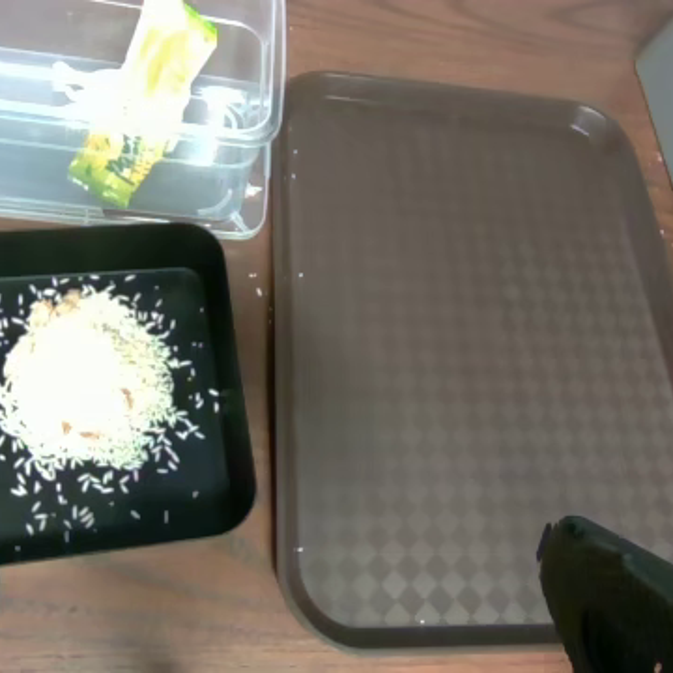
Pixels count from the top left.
Aligning the TCP with the dark brown serving tray at [494, 408] requires a shift to the right.
Along the gripper's pointing direction, the dark brown serving tray at [494, 408] lies ahead of the fingertips by 267 mm.
